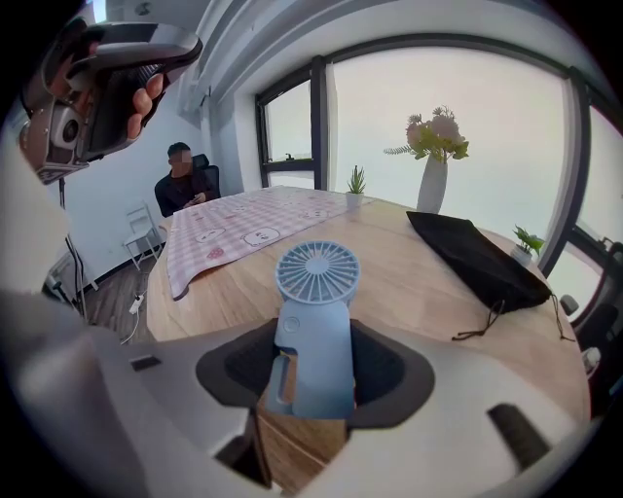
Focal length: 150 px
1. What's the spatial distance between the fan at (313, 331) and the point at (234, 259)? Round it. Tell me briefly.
Straight line: 9 inches.
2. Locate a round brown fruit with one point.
There isn't a round brown fruit in this view.
